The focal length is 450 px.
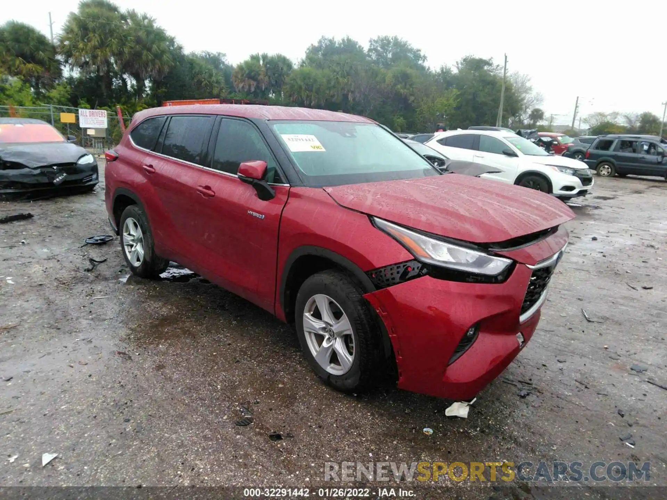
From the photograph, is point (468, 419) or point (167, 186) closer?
point (468, 419)

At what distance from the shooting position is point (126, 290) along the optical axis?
15.3 feet

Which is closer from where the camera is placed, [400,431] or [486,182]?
[400,431]

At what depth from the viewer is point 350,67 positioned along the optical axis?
5684 cm

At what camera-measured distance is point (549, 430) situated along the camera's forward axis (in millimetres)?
2723

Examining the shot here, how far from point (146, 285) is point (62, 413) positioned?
2202mm

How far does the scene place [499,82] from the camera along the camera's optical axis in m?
57.5

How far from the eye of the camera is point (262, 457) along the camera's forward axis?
2.42 metres

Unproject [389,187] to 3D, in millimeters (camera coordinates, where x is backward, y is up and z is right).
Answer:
(-3113, 428, 388)

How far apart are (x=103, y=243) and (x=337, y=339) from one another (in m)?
4.77

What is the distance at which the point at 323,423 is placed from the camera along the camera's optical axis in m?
2.70

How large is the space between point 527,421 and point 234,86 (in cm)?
5667

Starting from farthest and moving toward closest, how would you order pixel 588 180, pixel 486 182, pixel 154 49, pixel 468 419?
pixel 154 49 → pixel 588 180 → pixel 486 182 → pixel 468 419

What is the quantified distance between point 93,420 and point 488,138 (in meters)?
10.8

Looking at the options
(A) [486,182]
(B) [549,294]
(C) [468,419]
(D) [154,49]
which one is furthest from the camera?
(D) [154,49]

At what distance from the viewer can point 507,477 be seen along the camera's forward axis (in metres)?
2.36

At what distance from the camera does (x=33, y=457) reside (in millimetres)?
2375

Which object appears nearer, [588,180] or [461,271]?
[461,271]

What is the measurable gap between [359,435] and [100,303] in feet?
9.81

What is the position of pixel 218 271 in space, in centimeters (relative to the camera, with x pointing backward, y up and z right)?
(-370, -18, -94)

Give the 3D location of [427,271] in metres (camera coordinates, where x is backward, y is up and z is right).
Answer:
(-2.39, -0.11, 0.50)

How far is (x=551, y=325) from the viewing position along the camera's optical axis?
4188 mm

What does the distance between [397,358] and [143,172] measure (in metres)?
3.28
